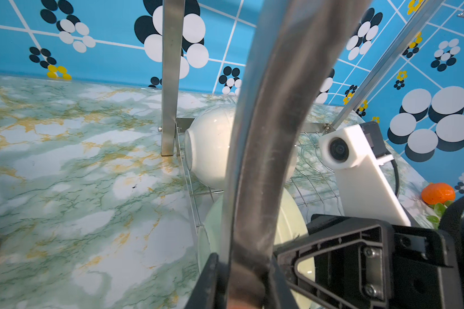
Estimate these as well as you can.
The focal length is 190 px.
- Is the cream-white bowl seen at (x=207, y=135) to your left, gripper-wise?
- yes
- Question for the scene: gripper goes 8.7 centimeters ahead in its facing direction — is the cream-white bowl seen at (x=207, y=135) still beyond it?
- yes
